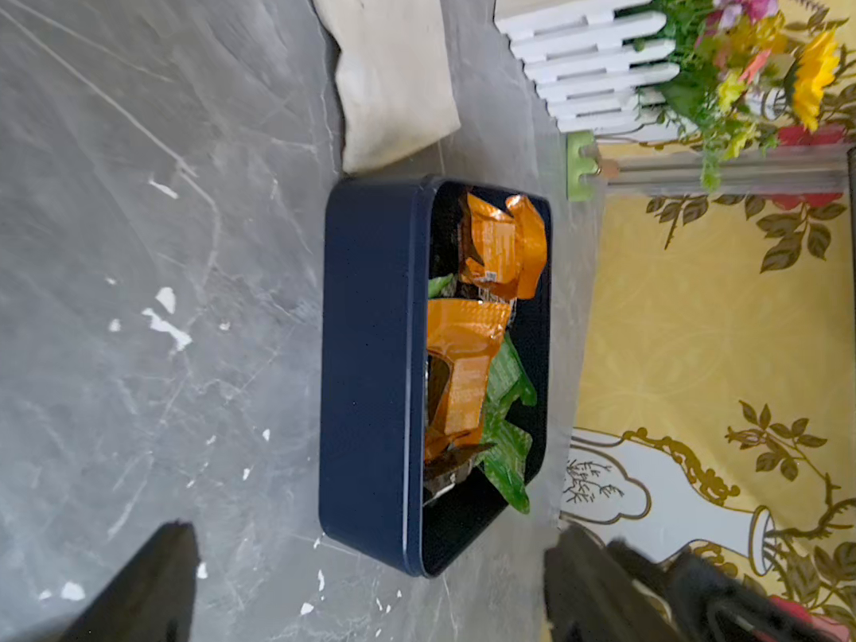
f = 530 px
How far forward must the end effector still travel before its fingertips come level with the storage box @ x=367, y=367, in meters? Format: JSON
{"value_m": 0.145}
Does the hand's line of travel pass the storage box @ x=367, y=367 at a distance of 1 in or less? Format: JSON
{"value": false}
